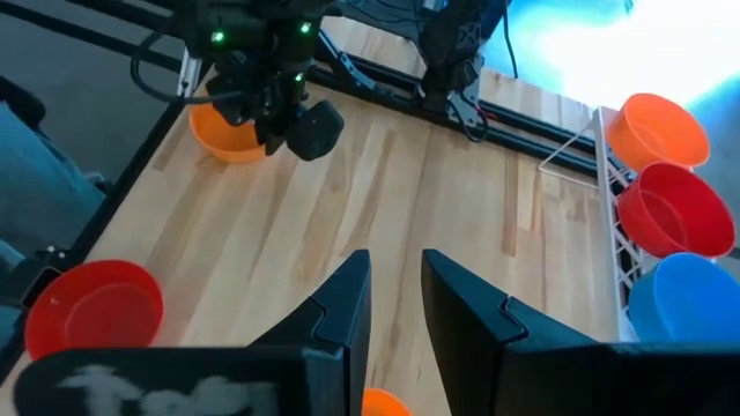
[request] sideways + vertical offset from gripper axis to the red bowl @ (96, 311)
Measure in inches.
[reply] It's 12.2 inches to the left and 7.8 inches down in the gripper's frame.
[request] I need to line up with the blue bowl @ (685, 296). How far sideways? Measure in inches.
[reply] Close to 13.0 inches to the right.
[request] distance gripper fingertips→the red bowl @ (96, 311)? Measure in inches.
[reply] 17.5 inches in a straight line.
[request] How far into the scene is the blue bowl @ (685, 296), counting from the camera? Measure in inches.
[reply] Somewhere near 15.8 inches.
